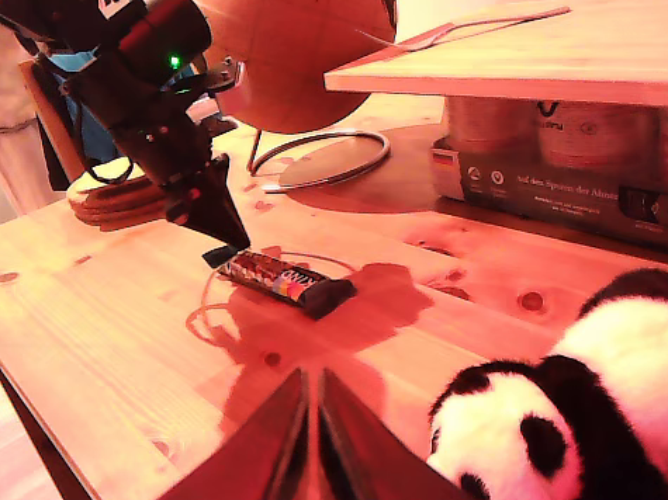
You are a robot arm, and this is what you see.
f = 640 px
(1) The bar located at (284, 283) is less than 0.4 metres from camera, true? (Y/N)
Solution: N
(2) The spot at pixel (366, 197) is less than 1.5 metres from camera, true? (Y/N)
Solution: Y
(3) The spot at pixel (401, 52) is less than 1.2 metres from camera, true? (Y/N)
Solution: Y
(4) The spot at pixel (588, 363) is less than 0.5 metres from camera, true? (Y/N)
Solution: Y
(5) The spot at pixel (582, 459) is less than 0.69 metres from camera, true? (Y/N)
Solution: Y
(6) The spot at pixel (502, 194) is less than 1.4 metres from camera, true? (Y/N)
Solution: Y
